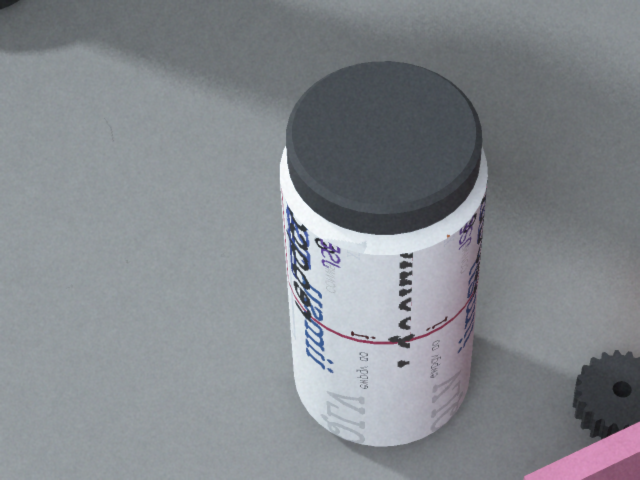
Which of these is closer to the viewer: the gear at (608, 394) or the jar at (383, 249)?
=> the jar
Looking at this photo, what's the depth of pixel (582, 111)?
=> approximately 73.4cm
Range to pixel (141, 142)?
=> approximately 73.0cm
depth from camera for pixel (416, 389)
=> approximately 60.5cm
